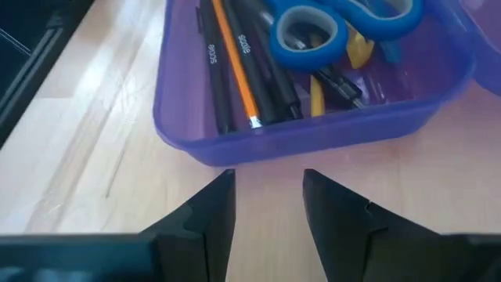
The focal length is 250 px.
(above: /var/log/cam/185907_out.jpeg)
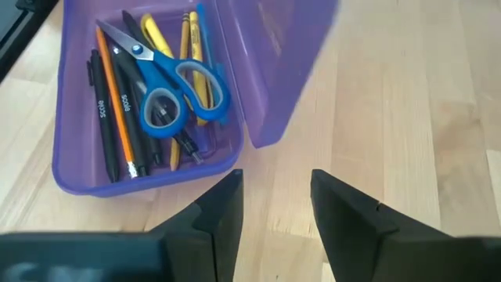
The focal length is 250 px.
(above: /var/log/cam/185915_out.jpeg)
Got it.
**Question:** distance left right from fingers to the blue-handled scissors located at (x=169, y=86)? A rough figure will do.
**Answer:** left 3 inches

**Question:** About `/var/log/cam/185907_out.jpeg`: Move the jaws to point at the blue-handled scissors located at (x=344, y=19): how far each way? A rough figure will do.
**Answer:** right 1 inch, up 3 inches

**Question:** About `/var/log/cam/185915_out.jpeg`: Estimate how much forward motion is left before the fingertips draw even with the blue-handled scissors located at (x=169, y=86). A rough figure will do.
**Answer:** about 4 inches

